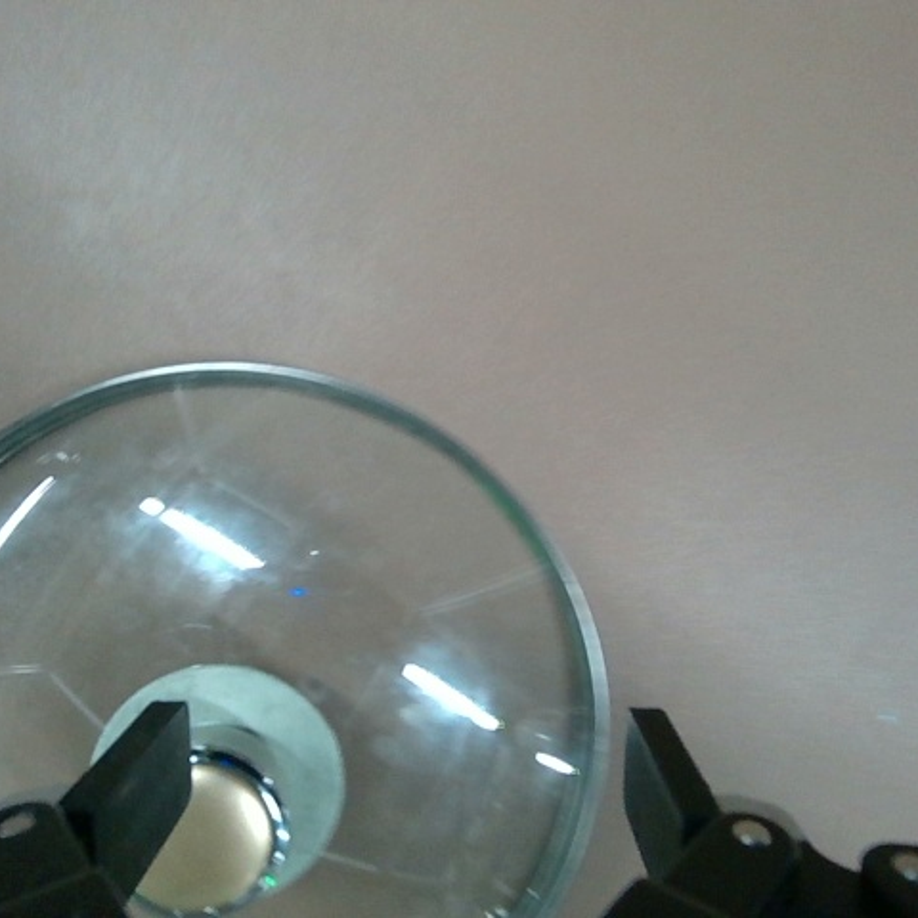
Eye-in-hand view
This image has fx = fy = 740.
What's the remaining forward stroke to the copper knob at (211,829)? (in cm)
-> 1.7 cm
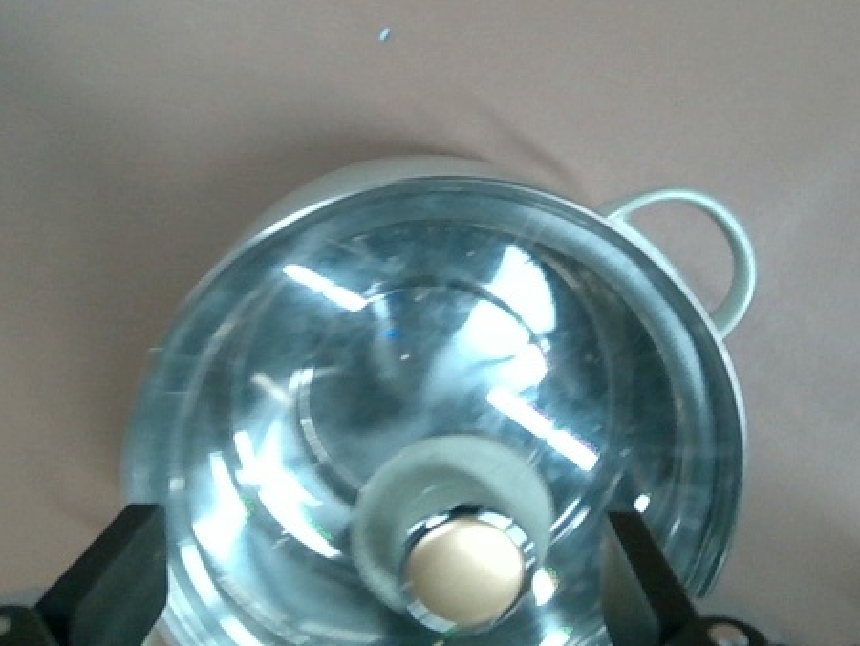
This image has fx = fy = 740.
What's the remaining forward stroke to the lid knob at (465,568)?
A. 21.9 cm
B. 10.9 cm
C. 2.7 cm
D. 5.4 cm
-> D. 5.4 cm
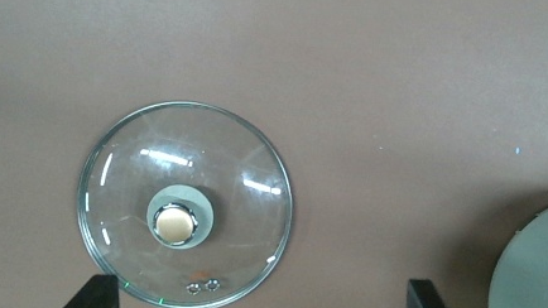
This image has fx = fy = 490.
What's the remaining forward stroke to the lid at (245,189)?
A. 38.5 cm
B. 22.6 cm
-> A. 38.5 cm
